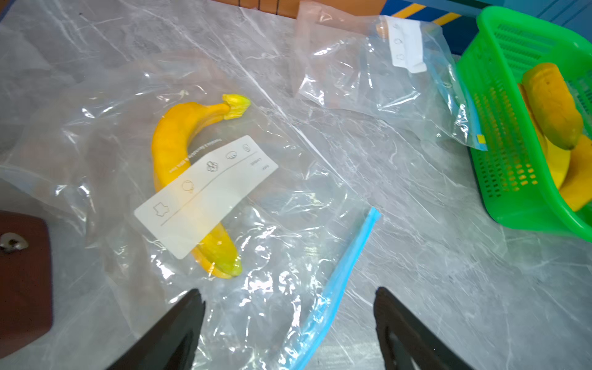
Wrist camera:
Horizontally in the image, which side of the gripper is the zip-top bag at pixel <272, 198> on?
left
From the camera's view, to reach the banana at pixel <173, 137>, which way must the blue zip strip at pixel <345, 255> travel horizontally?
left
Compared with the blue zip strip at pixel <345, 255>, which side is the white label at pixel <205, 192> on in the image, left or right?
left
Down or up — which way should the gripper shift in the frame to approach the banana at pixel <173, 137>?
up
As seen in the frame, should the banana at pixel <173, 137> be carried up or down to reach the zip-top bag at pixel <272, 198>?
down
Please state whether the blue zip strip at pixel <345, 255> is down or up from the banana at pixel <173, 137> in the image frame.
down
